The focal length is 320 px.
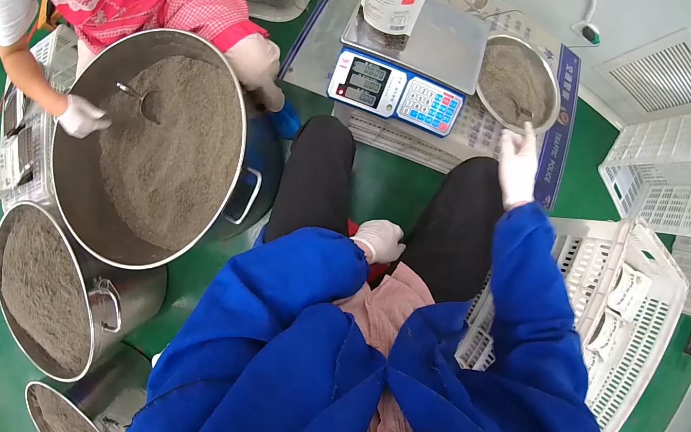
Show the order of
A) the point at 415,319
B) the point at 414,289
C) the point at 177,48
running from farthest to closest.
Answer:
the point at 177,48 → the point at 414,289 → the point at 415,319

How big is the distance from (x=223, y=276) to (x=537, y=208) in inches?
18.25

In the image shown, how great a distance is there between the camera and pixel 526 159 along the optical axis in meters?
0.458

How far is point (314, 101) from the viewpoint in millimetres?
1149

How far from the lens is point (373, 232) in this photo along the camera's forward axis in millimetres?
559

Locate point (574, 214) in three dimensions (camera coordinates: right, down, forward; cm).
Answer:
(104.7, -0.3, 116.5)

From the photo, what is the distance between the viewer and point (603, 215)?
1171mm

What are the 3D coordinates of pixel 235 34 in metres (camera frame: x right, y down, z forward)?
(-0.224, -0.369, 0.538)

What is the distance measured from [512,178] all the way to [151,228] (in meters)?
0.858

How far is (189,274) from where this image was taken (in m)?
1.006

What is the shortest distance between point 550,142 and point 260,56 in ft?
2.542

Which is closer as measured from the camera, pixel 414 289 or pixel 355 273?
pixel 355 273

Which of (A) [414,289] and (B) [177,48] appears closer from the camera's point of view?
(A) [414,289]

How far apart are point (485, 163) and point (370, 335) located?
1.357ft

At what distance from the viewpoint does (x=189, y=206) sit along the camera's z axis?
756 mm

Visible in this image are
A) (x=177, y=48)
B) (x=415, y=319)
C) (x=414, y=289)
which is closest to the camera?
(x=415, y=319)

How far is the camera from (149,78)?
0.659 meters

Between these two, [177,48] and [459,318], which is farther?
[177,48]

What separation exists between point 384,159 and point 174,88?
2.294 ft

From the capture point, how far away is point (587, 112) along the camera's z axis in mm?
1127

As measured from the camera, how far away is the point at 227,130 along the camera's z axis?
28.18 inches

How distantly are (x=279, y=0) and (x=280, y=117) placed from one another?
1.476 feet

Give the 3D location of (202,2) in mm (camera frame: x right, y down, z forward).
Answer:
(-313, -465, 520)
